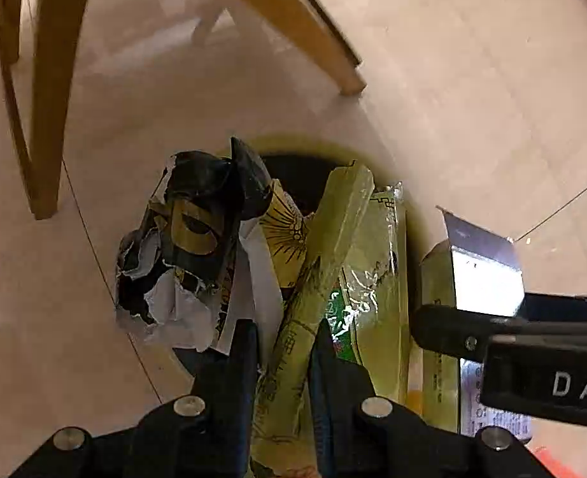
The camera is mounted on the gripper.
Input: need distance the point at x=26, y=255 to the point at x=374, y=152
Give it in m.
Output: Straight line: 0.551 m.
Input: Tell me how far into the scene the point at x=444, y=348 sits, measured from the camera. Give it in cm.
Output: Approximately 13.6 cm.
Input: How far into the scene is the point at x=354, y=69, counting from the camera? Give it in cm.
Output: About 47.6 cm from the camera.
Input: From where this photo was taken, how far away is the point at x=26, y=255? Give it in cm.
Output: About 49.4 cm from the camera.
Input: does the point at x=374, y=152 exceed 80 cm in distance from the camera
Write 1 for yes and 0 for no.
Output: 0
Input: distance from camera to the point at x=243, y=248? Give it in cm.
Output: Close to 10.8 cm.
